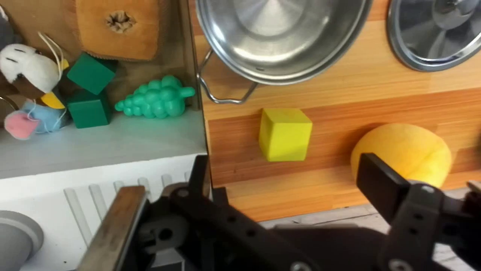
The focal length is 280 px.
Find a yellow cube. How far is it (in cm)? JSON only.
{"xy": [286, 125], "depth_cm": 17.8}
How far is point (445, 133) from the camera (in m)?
0.24
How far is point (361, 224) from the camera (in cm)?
23.3
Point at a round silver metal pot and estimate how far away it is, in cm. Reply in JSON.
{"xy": [279, 40], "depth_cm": 18.1}
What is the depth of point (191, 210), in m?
0.10
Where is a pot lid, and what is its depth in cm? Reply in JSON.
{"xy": [433, 25], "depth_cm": 19.2}
